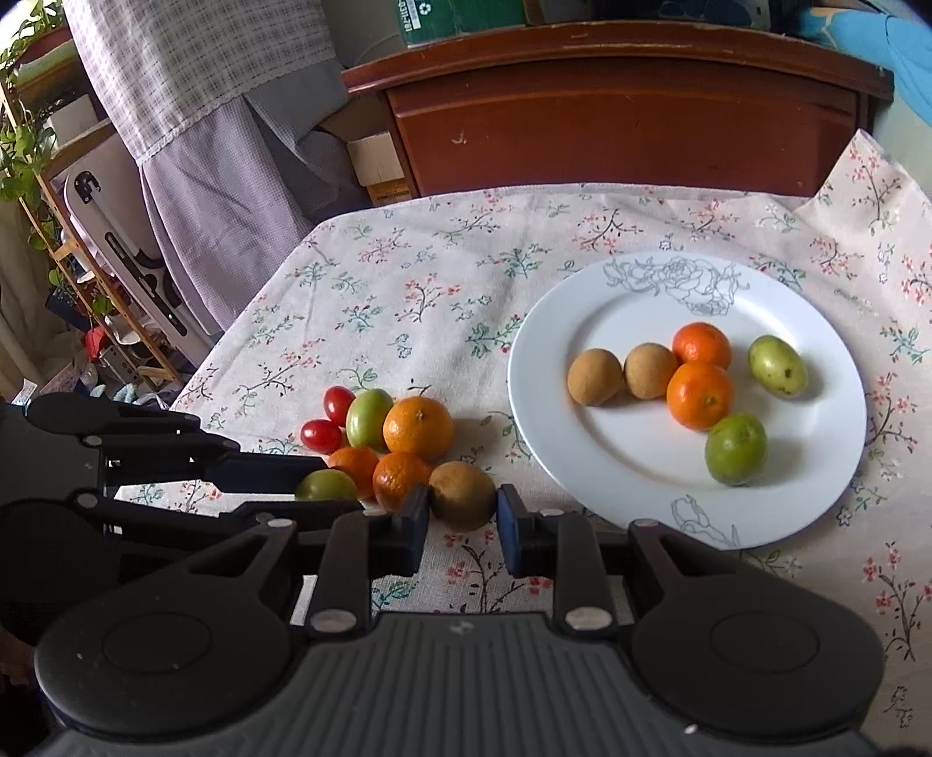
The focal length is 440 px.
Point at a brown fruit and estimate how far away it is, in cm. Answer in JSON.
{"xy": [597, 377], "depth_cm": 19.9}
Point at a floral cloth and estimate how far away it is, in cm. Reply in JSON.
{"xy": [415, 295], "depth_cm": 32.8}
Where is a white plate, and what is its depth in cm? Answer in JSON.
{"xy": [626, 458], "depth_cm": 18.9}
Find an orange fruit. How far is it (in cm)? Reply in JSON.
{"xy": [700, 392], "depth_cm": 17.3}
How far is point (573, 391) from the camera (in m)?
0.208
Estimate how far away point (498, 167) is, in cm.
37.0
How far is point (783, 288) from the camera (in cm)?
22.0
